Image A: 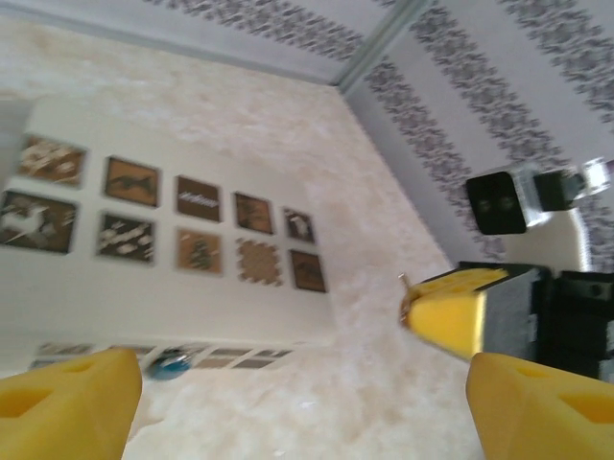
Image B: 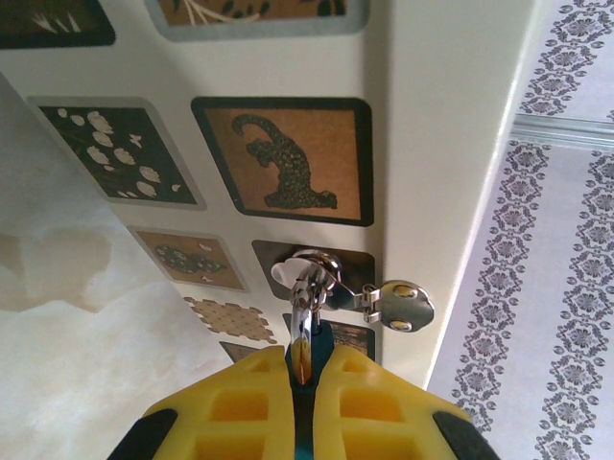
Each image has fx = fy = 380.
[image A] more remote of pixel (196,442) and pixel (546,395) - Pixel (196,442).
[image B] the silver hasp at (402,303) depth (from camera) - 83 mm.
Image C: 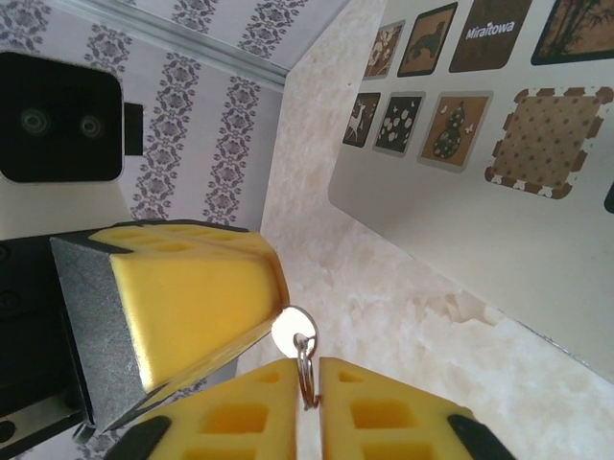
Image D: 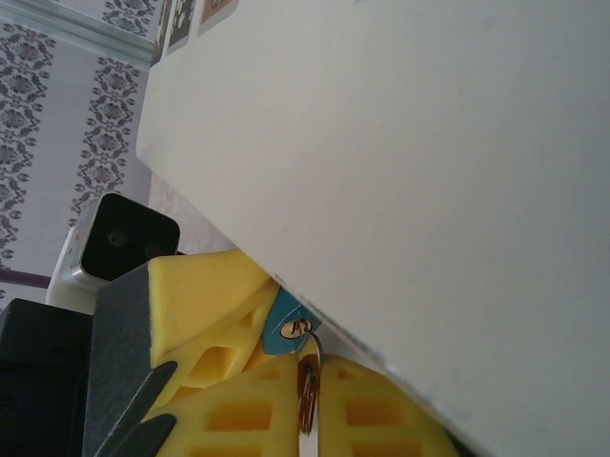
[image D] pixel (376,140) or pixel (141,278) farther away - Pixel (141,278).
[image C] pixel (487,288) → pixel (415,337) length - 161 mm.
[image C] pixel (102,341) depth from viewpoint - 99 mm.
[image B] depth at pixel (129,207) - 92 mm.
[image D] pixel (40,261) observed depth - 568 mm.
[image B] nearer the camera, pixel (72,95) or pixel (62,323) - Pixel (72,95).
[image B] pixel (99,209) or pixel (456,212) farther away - Pixel (99,209).
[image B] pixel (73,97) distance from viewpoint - 68 mm.
